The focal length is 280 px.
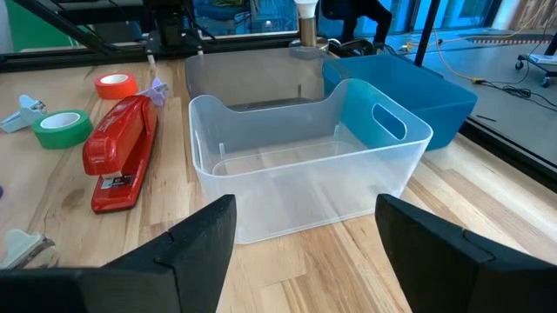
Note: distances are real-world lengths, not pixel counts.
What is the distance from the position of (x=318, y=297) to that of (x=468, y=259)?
0.165 m

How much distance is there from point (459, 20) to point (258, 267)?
5.380m

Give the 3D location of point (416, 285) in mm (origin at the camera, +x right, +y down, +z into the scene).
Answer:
(38, 37, 81)

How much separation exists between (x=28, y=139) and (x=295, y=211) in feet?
1.226

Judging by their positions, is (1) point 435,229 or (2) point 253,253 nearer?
(1) point 435,229

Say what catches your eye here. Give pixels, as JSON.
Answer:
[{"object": "clear bin", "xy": [305, 174]}]

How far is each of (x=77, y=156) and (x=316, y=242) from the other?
0.995ft

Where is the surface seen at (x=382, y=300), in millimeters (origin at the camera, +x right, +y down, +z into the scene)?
(72, 105, 202)

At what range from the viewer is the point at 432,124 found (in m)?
0.323

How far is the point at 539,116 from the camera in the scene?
2.261 metres

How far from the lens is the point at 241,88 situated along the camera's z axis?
0.437 meters

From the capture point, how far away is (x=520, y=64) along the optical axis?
324.2cm

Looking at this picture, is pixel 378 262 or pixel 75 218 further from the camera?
pixel 75 218

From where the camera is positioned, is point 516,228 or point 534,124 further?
point 534,124

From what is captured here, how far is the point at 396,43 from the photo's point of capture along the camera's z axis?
388.2 centimetres

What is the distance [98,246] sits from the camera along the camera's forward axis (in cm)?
23.5

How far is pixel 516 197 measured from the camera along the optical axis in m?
0.287

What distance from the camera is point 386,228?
9.6cm
